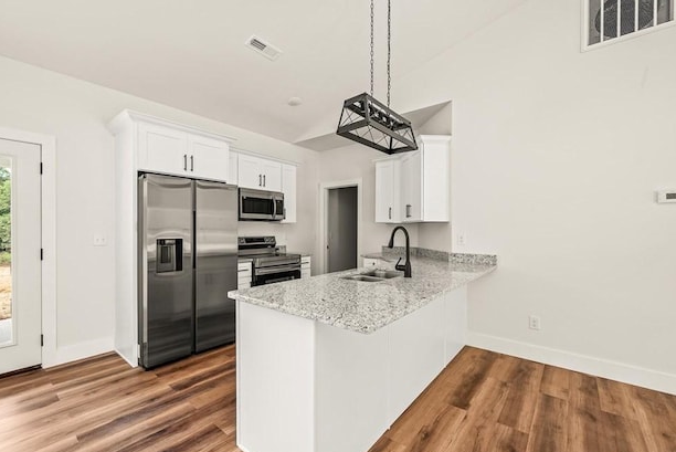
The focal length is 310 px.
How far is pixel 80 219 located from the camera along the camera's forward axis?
2.96 meters

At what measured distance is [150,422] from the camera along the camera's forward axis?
1985 mm

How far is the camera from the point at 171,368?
2.79 metres

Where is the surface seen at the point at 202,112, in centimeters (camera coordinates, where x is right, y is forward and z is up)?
(-170, 381, 143)

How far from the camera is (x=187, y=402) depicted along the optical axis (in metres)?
2.22

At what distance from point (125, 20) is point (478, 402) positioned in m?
4.07

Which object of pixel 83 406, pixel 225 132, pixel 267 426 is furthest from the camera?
pixel 225 132

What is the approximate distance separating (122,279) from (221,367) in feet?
4.46

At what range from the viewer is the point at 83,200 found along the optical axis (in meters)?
2.98

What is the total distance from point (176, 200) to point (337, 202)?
139 inches

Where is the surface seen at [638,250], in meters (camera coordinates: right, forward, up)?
(2.53, 2.62, -0.21)

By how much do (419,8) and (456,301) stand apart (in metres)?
2.91

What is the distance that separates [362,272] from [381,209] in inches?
77.5

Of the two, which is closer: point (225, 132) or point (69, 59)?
point (69, 59)

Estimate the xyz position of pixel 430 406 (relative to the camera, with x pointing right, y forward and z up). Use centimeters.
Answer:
(67, 222, -130)

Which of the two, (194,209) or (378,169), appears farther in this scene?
(378,169)

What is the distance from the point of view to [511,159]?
3210 mm

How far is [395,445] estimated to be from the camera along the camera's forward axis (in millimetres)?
1805

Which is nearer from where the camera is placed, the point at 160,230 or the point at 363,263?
the point at 160,230

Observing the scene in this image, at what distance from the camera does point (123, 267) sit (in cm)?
301

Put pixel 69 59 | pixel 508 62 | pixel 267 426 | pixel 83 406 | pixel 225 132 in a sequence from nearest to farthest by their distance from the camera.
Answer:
pixel 267 426 → pixel 83 406 → pixel 69 59 → pixel 508 62 → pixel 225 132

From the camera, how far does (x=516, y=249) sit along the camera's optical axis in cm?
320

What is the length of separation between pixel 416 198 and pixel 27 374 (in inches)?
164
